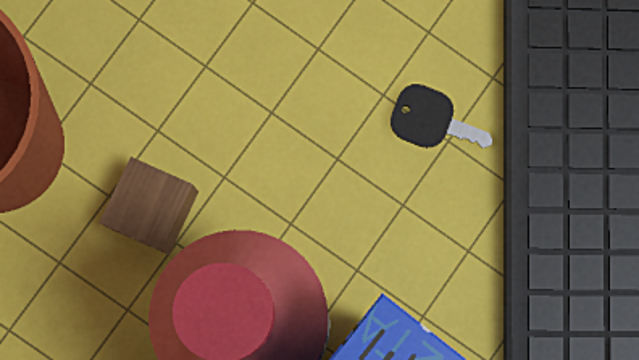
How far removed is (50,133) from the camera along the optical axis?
47.8cm

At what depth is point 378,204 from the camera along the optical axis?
0.528 metres

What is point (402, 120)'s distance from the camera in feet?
1.738

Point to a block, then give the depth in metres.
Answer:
[149,205], 0.505 metres

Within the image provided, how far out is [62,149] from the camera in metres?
0.524

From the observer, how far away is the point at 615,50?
0.523 m

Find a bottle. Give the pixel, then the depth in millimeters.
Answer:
(239, 318), 338 millimeters

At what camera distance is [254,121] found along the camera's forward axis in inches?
21.04

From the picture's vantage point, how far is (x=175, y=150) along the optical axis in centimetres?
53.3

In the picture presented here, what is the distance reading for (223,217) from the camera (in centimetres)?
52.8
